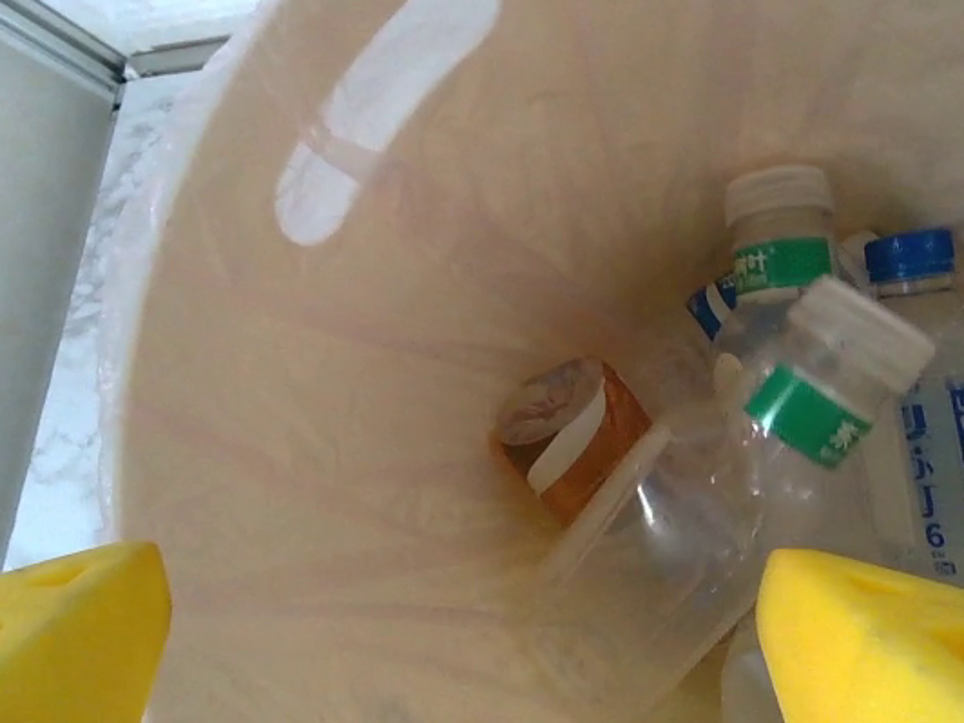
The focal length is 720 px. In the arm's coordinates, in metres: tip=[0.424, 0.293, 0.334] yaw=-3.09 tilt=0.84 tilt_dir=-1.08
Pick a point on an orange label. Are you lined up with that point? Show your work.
Orange label: pixel (578, 448)
Where the gripper would land if it went straight down: (681, 556)
Gap right in the image ≈ -0.038 m
Gap up in the image ≈ 0.039 m
Image right, in the arm's axes = (cos(yaw), sin(yaw)) = (cos(-3.09), sin(-3.09)) = (-0.999, -0.052)
Image up, in the arm's axes = (-sin(yaw), cos(yaw)) = (0.052, -0.999)
Move = gap right × image right + gap up × image up = -0.038 × (-0.999, -0.052) + 0.039 × (0.052, -0.999) = (0.040, -0.037) m
Target = tip + move = (0.424, 0.293) + (0.040, -0.037) = (0.464, 0.256) m
Length of the move = √(0.040² + (-0.037)²) = 0.054 m
Lined up (within 0.02 m)? 0.054 ≥ 0.02, so no
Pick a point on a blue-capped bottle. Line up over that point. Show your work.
Blue-capped bottle: pixel (950, 430)
Where the gripper would land if it went straight down: (681, 556)
Gap right in the image ≈ 0.093 m
Gap up in the image ≈ 0.045 m
Image right, in the arm's axes = (cos(yaw), sin(yaw)) = (cos(-3.09), sin(-3.09)) = (-0.999, -0.052)
Image up, in the arm's axes = (-sin(yaw), cos(yaw)) = (0.052, -0.999)
Move = gap right × image right + gap up × image up = 0.093 × (-0.999, -0.052) + 0.045 × (0.052, -0.999) = (-0.091, -0.050) m
Target = tip + move = (0.424, 0.293) + (-0.091, -0.050) = (0.333, 0.243) m
Length of the move = √((-0.091)² + (-0.050)²) = 0.104 m
Already lined up (within 0.02 m)? 0.104 ≥ 0.02, so no
